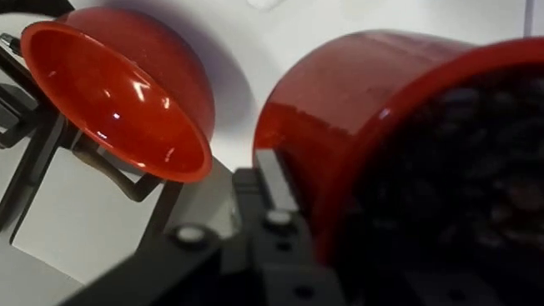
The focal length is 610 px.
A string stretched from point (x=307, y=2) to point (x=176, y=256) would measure 23.9 cm.
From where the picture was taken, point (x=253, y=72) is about 40.8 cm away.
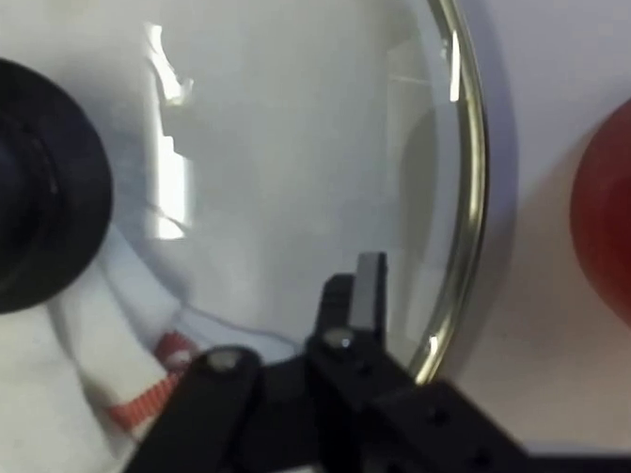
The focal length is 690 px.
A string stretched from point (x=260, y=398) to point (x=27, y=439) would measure 12.2 cm.
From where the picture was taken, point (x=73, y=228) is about 17.6 cm away.
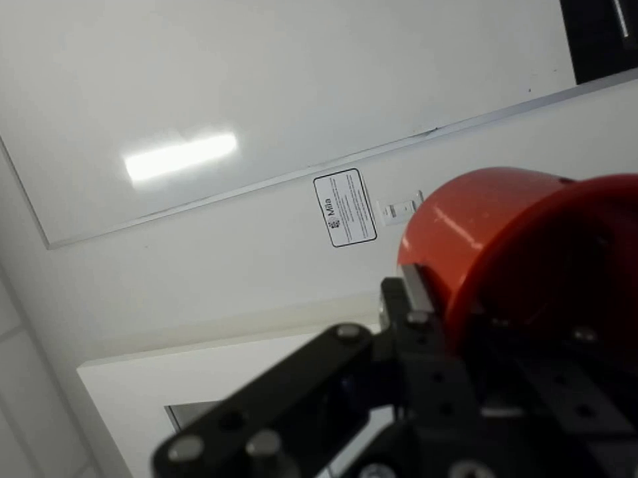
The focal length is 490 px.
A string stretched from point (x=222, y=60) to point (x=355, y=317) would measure 114.5 cm.
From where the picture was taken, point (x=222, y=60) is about 181.5 cm away.
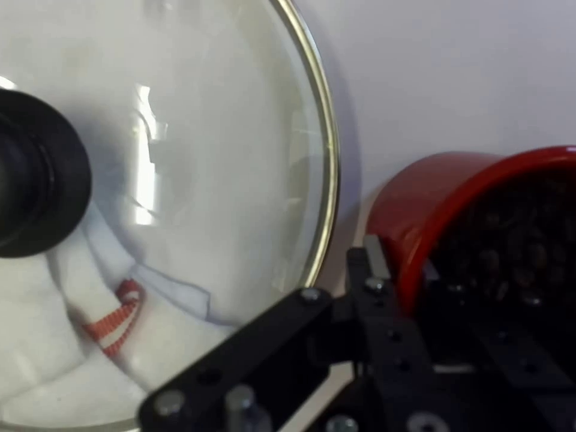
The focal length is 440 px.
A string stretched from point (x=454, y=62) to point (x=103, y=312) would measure 19.0 cm.
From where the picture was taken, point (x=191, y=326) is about 20.6 cm away.
